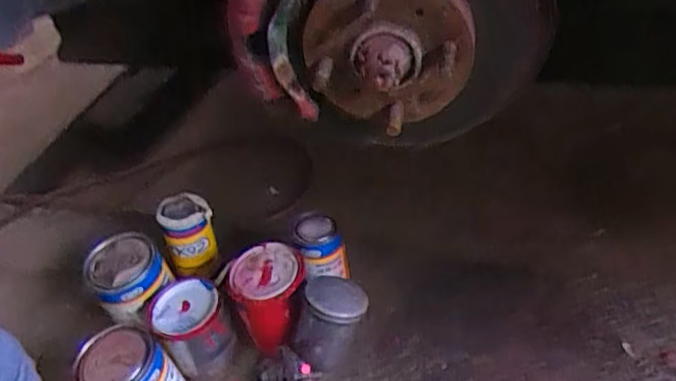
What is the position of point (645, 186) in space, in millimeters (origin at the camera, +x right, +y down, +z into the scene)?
(623, -8, 1252)

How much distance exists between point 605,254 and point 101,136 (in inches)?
48.92

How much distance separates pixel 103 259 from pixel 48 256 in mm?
436

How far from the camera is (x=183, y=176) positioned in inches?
60.72

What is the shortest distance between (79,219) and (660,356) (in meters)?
1.063

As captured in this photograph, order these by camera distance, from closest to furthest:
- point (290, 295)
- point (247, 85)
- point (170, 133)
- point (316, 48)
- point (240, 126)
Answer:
point (316, 48) → point (290, 295) → point (247, 85) → point (240, 126) → point (170, 133)

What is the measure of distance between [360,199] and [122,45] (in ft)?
1.930

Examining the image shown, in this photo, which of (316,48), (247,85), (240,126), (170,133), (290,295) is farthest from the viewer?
(170,133)

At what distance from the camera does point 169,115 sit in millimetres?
1428

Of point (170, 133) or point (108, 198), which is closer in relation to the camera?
point (108, 198)

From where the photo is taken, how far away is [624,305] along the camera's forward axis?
2.966 feet

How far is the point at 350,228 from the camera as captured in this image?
1.409m

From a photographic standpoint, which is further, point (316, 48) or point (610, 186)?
point (610, 186)

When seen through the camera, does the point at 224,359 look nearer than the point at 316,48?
No

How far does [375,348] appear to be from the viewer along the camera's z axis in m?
0.892

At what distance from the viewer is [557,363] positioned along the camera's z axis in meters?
0.842

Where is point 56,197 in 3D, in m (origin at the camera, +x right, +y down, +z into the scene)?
(-0.582, 0.015, 1.280)

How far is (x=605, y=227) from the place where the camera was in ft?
4.084

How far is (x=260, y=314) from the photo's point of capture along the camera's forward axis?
2.723 ft

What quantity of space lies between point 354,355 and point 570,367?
0.291 metres

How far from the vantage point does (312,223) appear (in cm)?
89.0

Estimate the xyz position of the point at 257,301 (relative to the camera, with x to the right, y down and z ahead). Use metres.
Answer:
(-0.107, 0.147, 0.820)

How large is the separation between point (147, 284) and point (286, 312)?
0.224 meters
